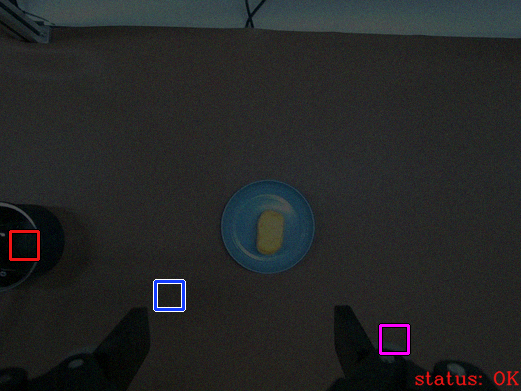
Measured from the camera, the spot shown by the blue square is 681 mm away.
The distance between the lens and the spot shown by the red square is 679 mm.
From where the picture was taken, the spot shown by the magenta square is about 678 mm away.
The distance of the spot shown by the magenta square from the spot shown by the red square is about 829 mm.
